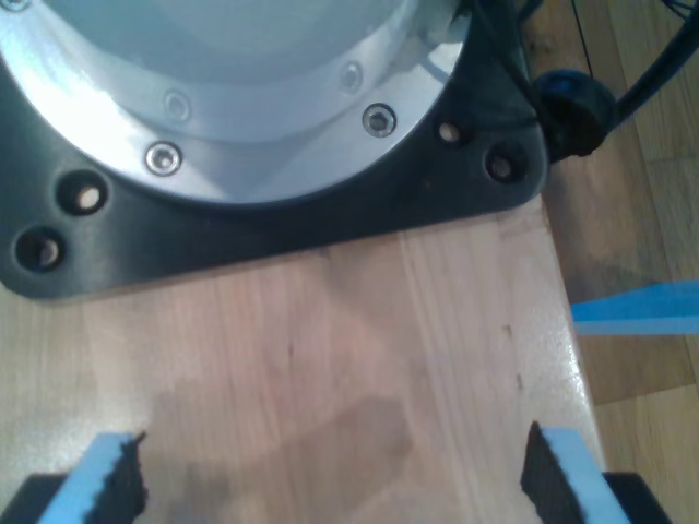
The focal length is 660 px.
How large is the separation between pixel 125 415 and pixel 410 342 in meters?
0.078

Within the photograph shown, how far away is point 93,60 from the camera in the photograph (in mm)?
107

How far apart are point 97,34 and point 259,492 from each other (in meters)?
0.126

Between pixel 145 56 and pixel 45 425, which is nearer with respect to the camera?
pixel 145 56

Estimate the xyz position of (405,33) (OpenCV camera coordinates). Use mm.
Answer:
(9, -38, 108)

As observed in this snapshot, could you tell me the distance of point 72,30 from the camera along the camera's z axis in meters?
0.095

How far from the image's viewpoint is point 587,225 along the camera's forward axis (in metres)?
1.054

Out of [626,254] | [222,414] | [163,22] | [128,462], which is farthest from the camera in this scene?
[626,254]

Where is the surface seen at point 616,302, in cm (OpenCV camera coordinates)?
(36.2, 4.9, 91.5)

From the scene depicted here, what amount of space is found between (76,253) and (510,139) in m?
0.122

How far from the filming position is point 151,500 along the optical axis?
6.85 inches

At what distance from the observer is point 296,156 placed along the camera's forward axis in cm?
14.6

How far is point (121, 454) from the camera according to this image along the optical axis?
11.9cm

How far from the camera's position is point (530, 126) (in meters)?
0.191

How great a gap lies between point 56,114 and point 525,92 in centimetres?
12.0

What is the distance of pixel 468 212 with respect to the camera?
0.186 meters

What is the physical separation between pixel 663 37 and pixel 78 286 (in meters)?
1.153

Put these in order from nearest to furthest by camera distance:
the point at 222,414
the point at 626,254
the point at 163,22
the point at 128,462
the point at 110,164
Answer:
the point at 163,22 → the point at 128,462 → the point at 110,164 → the point at 222,414 → the point at 626,254

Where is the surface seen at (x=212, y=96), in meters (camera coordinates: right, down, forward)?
(-0.022, -0.027, 0.107)

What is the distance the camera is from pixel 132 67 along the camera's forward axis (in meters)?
0.100

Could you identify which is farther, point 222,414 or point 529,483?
point 222,414

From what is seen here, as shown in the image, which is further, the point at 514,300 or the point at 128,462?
the point at 514,300

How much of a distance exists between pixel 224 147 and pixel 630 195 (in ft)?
3.422
